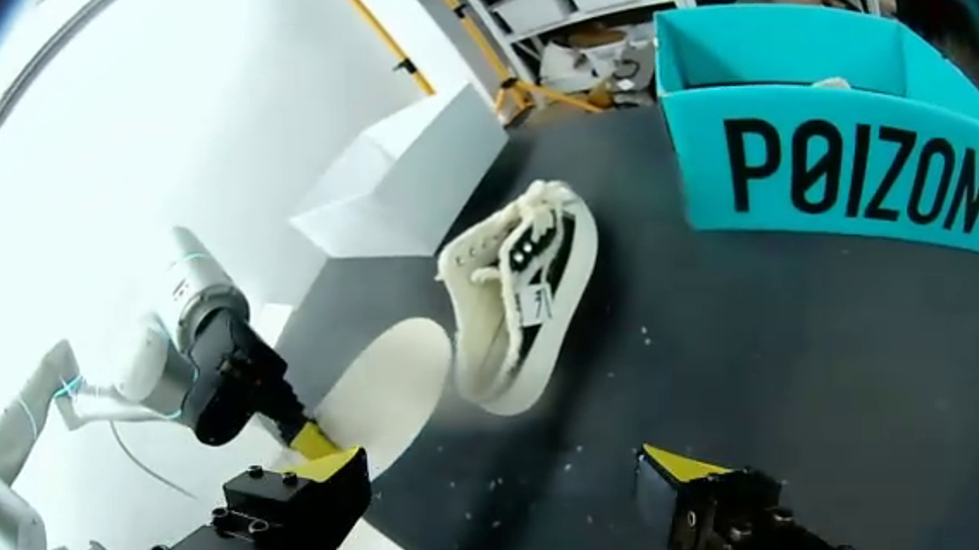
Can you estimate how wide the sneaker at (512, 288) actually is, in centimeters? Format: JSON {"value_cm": 13.7}
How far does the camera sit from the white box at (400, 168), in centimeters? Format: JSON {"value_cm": 46.4}
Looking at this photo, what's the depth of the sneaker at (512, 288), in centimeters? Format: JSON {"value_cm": 29.4}
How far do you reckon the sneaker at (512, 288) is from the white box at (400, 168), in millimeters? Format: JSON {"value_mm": 299}
